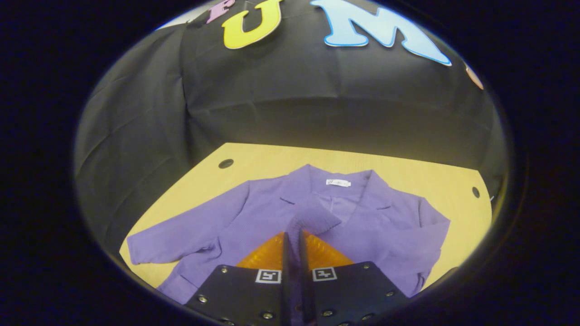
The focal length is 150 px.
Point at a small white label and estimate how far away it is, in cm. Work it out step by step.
Pixel: (338, 182)
Edge pixels: (325, 181), (351, 184)
Apparent span = √((351 − 325)² + (184 − 181)²) = 26 px
Real span ≈ 5.5 cm
Depth = focal length × real span / apparent span = 150 × 5.5 / 26 = 31.7 cm
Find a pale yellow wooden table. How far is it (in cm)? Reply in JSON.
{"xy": [407, 174], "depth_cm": 28.7}
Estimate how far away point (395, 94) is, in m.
0.243
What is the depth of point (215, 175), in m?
0.392
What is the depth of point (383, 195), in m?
0.235
